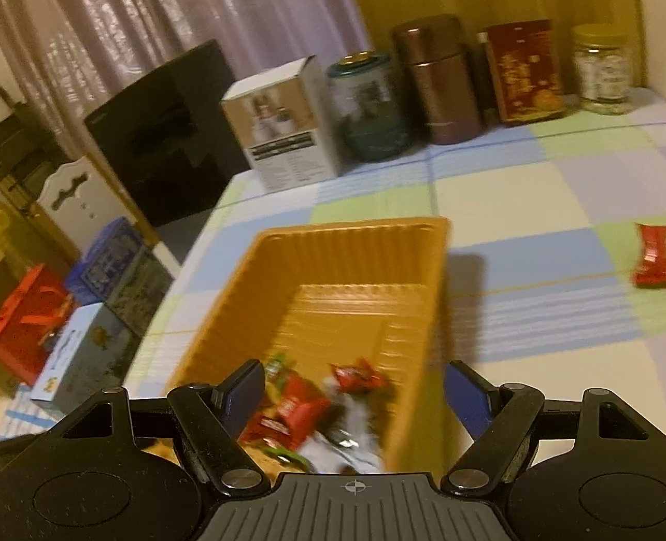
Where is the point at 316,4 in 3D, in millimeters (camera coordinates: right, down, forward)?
(-73, -971, 1177)

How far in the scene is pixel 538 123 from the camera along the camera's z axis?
0.52 m

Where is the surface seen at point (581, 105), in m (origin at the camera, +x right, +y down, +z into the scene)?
(0.412, -0.280, 0.509)

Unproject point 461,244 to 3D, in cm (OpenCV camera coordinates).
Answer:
(13.6, -2.8, 39.6)

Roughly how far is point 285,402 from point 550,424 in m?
0.24

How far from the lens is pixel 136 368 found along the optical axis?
444 mm

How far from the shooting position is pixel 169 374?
413 millimetres

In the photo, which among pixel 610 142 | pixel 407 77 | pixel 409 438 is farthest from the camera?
pixel 407 77

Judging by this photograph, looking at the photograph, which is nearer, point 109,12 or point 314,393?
point 314,393

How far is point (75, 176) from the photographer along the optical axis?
47.60 inches

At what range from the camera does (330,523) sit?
47mm

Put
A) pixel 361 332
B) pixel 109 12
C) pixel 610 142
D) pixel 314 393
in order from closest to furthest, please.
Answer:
1. pixel 314 393
2. pixel 361 332
3. pixel 610 142
4. pixel 109 12

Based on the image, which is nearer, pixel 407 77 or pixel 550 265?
pixel 550 265

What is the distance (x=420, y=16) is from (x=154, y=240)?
2.932ft

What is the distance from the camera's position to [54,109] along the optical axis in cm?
158.2

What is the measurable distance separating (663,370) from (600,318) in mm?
74

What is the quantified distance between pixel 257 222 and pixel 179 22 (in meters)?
1.26

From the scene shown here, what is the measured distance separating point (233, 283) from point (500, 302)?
0.842 ft

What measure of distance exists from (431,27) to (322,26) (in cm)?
98.8

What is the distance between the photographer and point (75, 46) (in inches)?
51.42

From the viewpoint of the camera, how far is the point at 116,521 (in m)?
0.04

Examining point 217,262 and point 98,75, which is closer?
point 217,262

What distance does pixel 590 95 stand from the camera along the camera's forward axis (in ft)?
1.55
